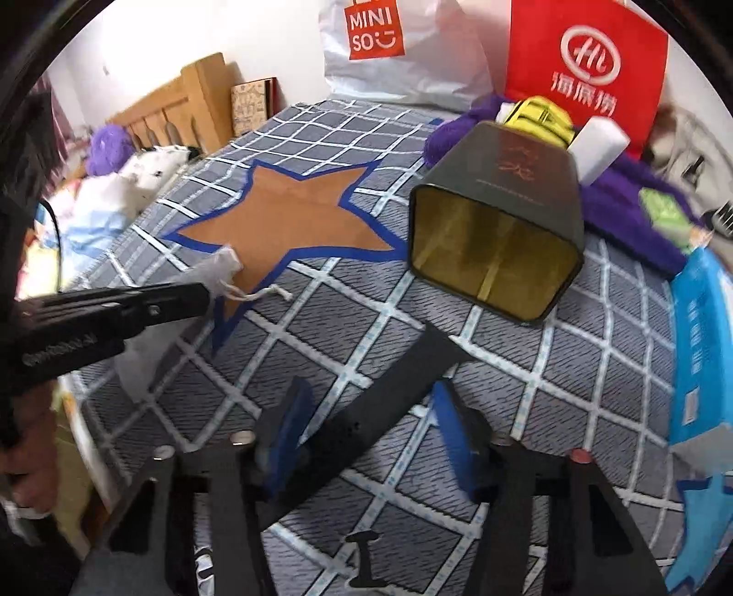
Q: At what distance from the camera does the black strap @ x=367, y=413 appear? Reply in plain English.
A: The camera's distance to the black strap @ x=367, y=413 comes out to 4.6 in.
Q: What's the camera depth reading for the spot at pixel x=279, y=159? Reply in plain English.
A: The range from the camera to the spot at pixel x=279, y=159 is 9.5 in.
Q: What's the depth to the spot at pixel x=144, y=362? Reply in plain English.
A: Seen from the camera, the spot at pixel x=144, y=362 lies at a depth of 4.5 in.
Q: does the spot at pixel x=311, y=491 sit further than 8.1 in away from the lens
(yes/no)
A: no
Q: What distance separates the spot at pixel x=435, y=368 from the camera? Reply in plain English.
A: The depth of the spot at pixel x=435, y=368 is 5.0 in.
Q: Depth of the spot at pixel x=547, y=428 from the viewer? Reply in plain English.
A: The camera is separated from the spot at pixel x=547, y=428 by 4.2 in.
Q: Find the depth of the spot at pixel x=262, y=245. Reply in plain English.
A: The spot at pixel x=262, y=245 has a depth from the camera of 6.9 in.
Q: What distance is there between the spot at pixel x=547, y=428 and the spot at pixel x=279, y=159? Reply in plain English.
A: As the crow flies, the spot at pixel x=547, y=428 to the spot at pixel x=279, y=159 is 11.9 in.
